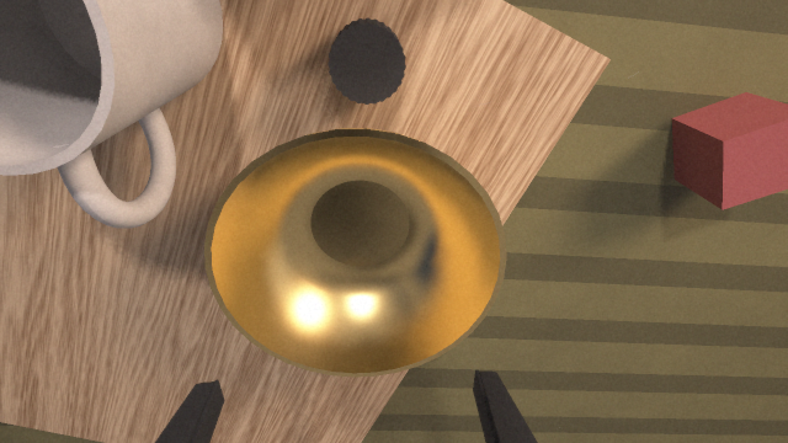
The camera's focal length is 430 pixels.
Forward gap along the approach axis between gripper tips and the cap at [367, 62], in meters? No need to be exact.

0.09

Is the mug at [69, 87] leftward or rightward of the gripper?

left

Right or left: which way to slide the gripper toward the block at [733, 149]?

right

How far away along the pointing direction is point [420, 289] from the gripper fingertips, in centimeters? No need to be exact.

10

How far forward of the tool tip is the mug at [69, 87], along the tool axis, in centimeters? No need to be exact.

9

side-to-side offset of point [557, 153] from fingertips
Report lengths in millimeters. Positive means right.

107

